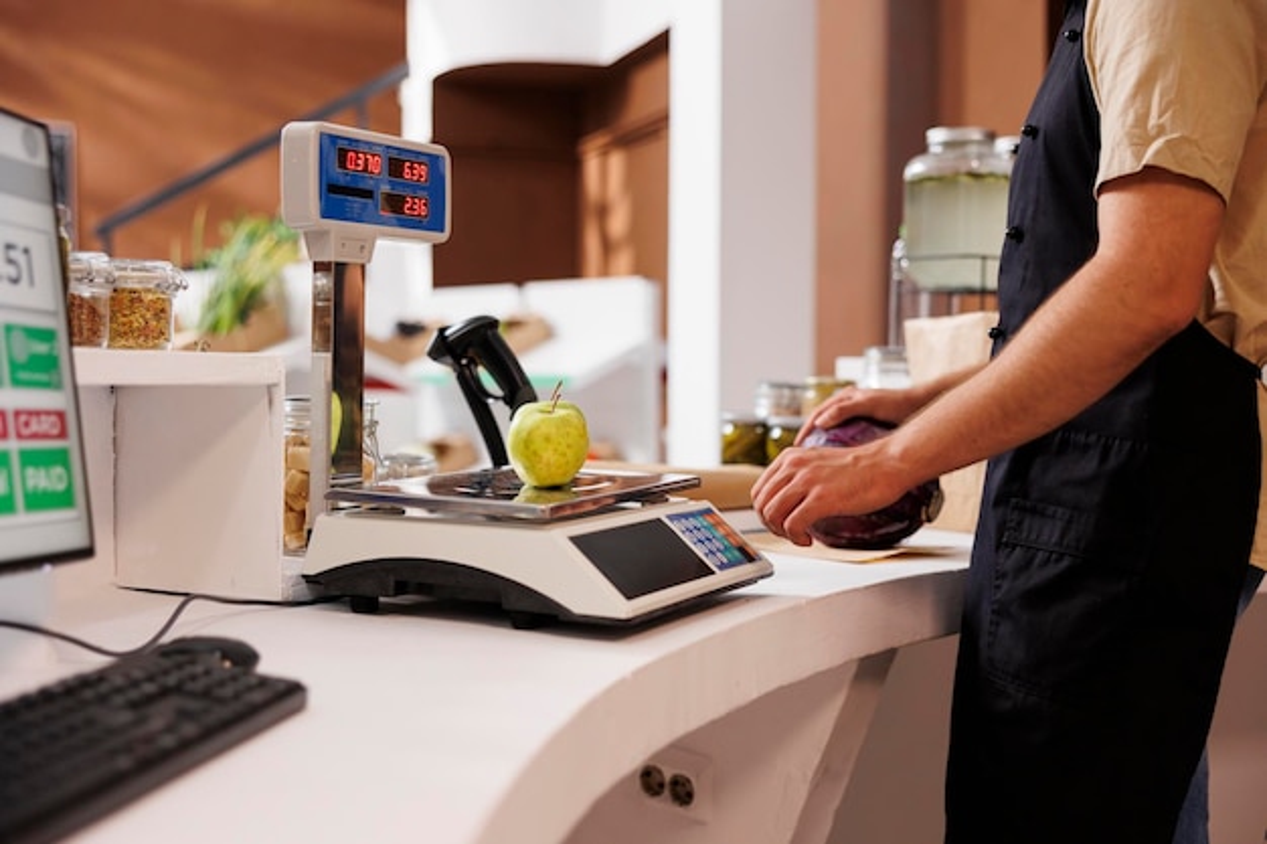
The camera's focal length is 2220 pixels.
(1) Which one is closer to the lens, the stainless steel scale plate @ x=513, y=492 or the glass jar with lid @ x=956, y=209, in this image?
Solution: the stainless steel scale plate
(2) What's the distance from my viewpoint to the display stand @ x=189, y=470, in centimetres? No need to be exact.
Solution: 216 cm
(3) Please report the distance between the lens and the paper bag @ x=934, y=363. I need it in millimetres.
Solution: 2738 mm
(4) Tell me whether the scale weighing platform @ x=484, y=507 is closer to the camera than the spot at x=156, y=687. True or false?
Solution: false
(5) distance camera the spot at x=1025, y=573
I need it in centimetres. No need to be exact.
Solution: 217 cm
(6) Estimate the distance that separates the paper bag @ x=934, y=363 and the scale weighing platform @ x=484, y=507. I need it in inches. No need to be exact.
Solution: 36 in
